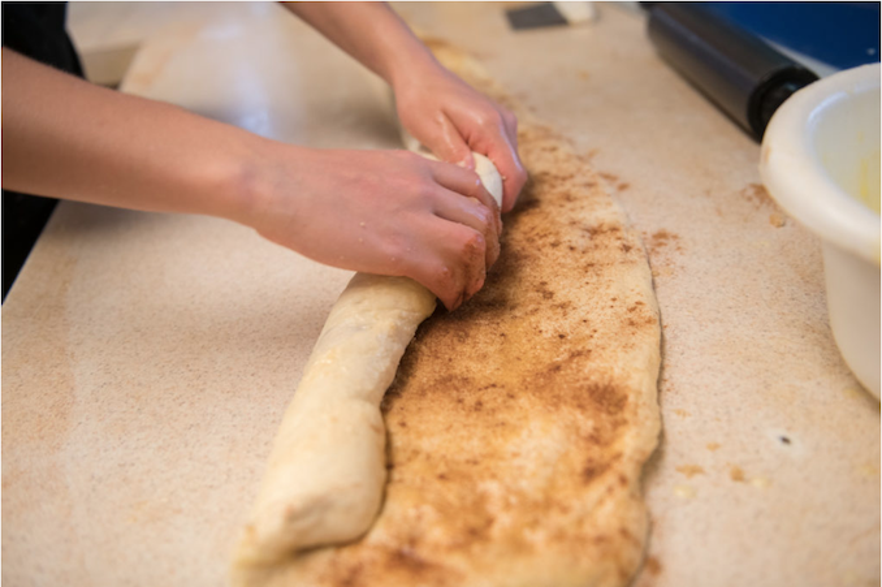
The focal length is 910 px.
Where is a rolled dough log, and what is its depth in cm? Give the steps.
Pixel: (338, 421)
Edges: (272, 561), (475, 155)
Size in the image = sqrt((475 - 272)^2 + (561 - 155)^2) = 454 px
True size ≈ 23.0 cm
Distance = focal length * true size / size in the image = 910 * 23.0 / 454 = 46.1 cm
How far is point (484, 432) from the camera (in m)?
0.478
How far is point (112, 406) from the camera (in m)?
0.539
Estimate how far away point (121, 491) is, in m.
0.490
